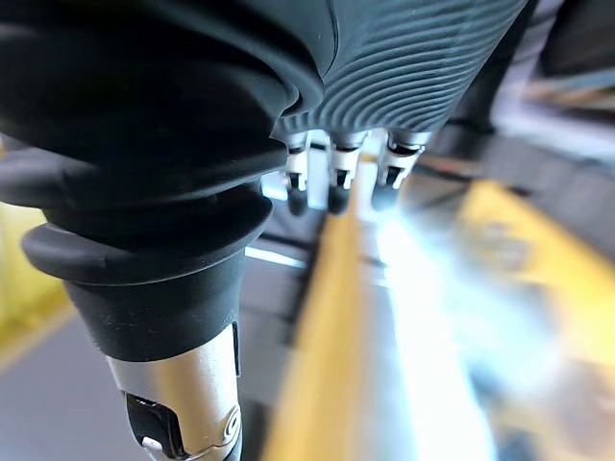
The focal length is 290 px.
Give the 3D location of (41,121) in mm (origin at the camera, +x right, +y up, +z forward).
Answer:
(-37, 17, 41)

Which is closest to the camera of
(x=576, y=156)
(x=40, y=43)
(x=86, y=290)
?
(x=40, y=43)

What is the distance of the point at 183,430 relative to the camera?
0.276ft

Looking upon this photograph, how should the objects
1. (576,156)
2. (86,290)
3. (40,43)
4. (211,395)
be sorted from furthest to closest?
(576,156) > (211,395) > (86,290) > (40,43)

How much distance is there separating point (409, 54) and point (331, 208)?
0.130m

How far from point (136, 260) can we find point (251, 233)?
0.076 ft

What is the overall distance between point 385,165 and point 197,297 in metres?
0.120

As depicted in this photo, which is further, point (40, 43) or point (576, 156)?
point (576, 156)

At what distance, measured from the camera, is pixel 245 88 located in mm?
50

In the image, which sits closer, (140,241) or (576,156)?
(140,241)

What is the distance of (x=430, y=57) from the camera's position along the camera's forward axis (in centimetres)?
6.8

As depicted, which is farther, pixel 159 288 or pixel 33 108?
pixel 159 288

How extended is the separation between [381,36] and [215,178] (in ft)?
0.148

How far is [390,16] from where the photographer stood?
0.057 meters

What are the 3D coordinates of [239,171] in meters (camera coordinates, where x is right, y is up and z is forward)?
(-0.012, 0.014, 0.056)

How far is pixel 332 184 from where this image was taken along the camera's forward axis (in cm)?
17.5

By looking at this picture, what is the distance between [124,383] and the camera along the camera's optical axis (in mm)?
75

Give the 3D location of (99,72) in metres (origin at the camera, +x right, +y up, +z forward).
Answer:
(-0.027, 0.023, 0.039)

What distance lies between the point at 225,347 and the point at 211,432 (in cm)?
3.1

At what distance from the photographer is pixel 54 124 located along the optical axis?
0.137 ft

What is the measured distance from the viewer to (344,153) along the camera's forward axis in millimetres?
152

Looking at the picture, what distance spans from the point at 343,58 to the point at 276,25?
2.3 cm

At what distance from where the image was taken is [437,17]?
0.190ft
